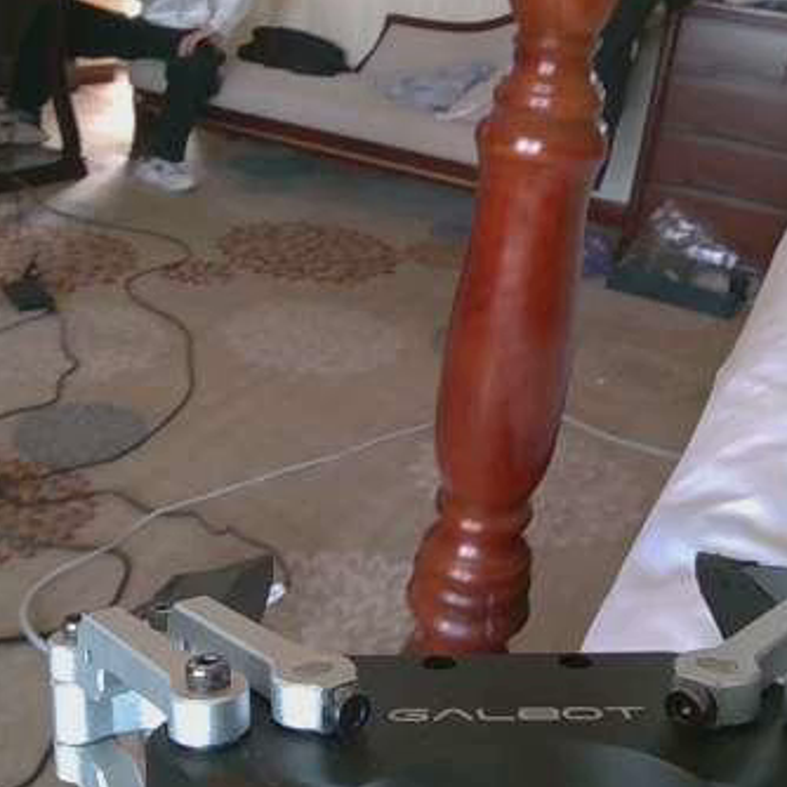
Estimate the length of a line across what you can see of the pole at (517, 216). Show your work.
True span ≈ 7.5 cm
Edges: (474, 210), (583, 226)
Span in pixels = √((583 - 474)² + (226 - 210)²) = 110 px
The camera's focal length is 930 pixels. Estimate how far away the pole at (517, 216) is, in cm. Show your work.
Distance = focal length × true span / span in pixels = 930 × 7.5 / 110 = 63.4 cm
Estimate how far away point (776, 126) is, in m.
2.934
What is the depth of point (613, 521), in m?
1.750
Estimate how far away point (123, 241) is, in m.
2.785
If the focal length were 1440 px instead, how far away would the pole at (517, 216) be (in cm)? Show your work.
Distance = focal length × true span / span in pixels = 1440 × 7.5 / 110 = 98.2 cm
